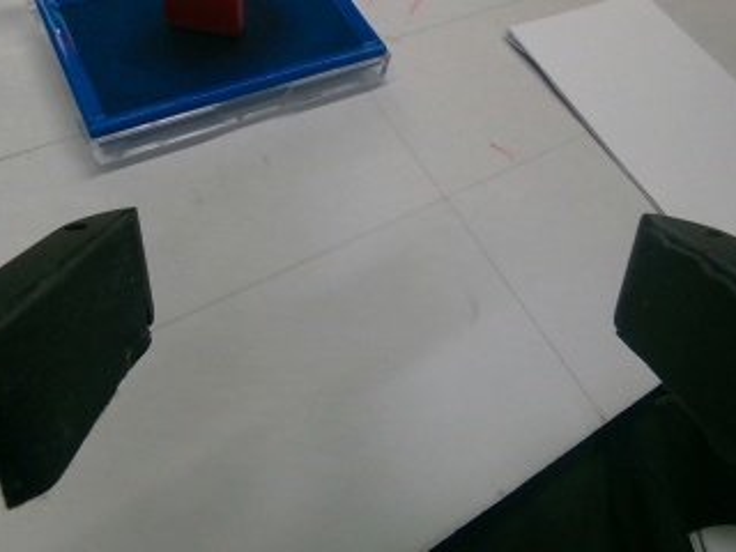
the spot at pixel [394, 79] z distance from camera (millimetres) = 241
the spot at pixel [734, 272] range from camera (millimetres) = 72
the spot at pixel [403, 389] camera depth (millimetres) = 175
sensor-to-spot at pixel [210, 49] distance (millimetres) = 210
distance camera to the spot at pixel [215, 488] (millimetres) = 151
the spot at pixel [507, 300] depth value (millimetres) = 199
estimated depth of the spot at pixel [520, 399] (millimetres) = 182
